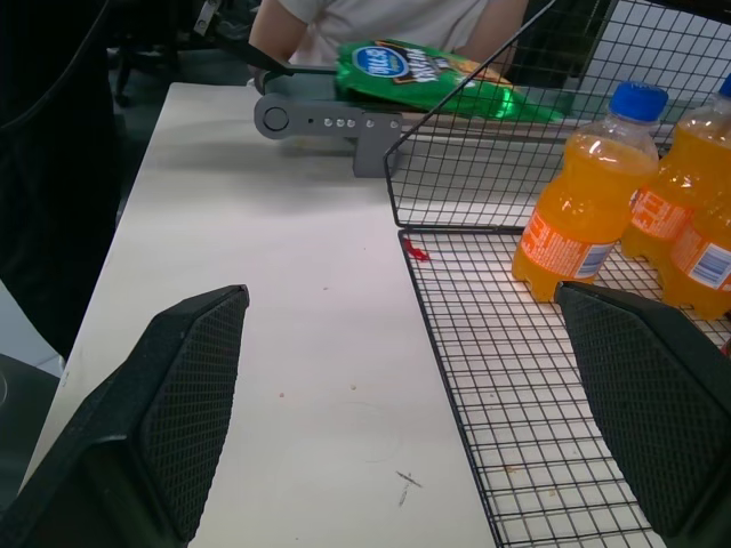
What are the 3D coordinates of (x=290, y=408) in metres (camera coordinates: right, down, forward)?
(-0.039, 0.077, 0.255)

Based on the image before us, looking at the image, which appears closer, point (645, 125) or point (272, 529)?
point (272, 529)

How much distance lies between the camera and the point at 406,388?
0.274m

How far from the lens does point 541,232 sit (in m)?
0.322

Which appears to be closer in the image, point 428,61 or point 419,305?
point 419,305

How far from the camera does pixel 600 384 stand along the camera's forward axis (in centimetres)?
8.5

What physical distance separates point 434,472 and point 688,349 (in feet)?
0.633

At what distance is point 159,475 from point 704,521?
0.075m

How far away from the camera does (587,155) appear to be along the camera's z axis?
284 mm

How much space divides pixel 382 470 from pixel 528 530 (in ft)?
0.249

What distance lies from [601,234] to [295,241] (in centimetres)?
22.8

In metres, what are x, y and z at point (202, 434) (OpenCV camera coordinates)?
(-0.026, 0.026, 0.073)

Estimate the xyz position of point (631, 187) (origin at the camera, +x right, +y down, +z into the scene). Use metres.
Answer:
(0.175, -0.055, 0.290)

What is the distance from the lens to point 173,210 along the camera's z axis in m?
0.386

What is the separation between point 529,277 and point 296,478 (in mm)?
222

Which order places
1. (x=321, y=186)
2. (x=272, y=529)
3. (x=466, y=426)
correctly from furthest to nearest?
(x=321, y=186) > (x=466, y=426) > (x=272, y=529)

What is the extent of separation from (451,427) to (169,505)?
21.7 cm

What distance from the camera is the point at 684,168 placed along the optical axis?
351mm

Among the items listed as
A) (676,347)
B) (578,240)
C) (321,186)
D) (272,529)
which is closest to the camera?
(676,347)

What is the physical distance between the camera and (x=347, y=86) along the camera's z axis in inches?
17.16

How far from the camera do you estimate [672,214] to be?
14.35 inches

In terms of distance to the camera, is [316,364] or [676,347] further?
[316,364]

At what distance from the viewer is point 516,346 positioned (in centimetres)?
30.8
